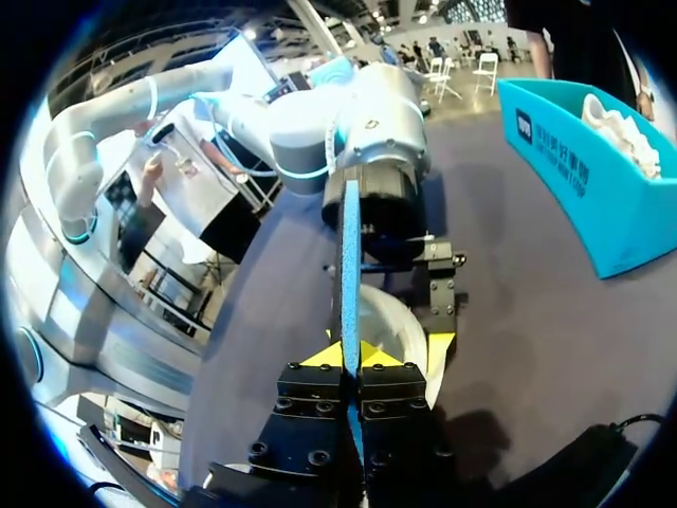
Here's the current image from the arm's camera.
Is pixel (437, 85) less than 200 in out from the lens?
[a] Yes
[b] No
Answer: [a] Yes
Tell me how far into the scene pixel (477, 132) sits, measured from the camera.
[a] 16 in
[b] 58 in
[c] 38 in
[d] 25 in
Answer: [a] 16 in
Please give distance of pixel (453, 358) from pixel (453, 438).
[a] 3 in
[b] 2 in
Answer: [a] 3 in
